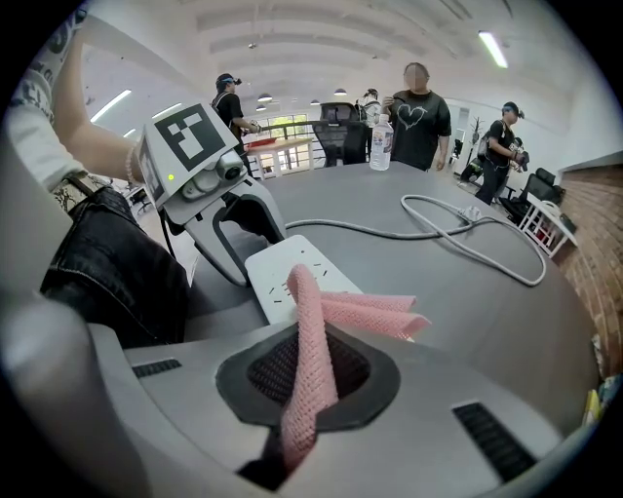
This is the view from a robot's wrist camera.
The scene depth at the spot at pixel column 437, row 265 is 6.9 inches.
In the depth comparison of the strip at column 277, row 276 and the spot at pixel column 314, row 241, the closer one is the strip at column 277, row 276.
Ranking the spot at pixel column 391, row 204 and the spot at pixel column 444, row 256 by depth, the farther comes out as the spot at pixel column 391, row 204.
